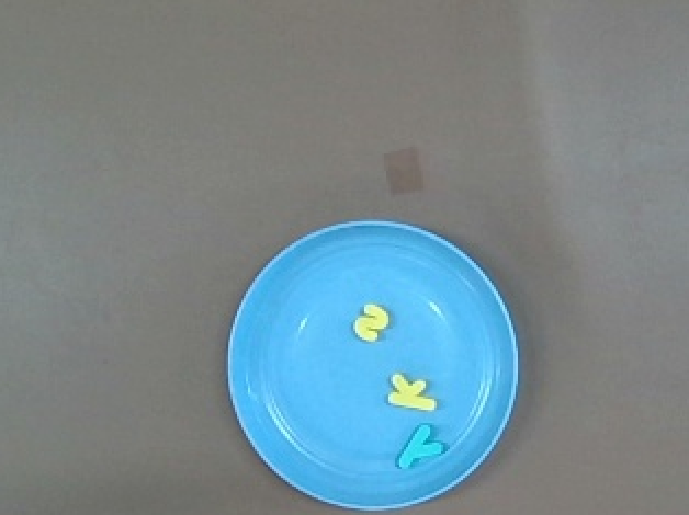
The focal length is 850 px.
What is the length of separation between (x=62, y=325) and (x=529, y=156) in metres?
0.35

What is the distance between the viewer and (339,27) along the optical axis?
61.2 centimetres

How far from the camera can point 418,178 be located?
23.61 inches

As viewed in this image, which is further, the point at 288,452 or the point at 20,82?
the point at 20,82

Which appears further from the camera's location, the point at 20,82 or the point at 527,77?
the point at 20,82

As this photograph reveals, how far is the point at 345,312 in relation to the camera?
1.949ft

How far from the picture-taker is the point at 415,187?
0.60 meters

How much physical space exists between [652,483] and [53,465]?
1.412ft

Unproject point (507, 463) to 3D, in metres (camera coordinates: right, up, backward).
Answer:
(0.115, -0.145, -0.582)

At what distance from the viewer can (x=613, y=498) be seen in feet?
1.88

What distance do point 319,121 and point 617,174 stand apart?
0.21 m

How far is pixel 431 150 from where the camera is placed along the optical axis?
0.60 m

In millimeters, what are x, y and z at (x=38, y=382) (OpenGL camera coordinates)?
(-220, -91, -626)

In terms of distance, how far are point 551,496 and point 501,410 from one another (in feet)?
0.25

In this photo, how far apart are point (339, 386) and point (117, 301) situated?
170 mm

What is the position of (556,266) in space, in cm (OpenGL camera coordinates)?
(14.8, -0.6, -58.5)

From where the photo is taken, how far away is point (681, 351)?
0.57 metres

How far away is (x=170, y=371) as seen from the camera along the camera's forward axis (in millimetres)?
615

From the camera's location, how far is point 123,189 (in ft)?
2.05

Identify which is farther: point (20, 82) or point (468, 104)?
point (20, 82)

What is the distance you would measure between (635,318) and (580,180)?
0.339ft
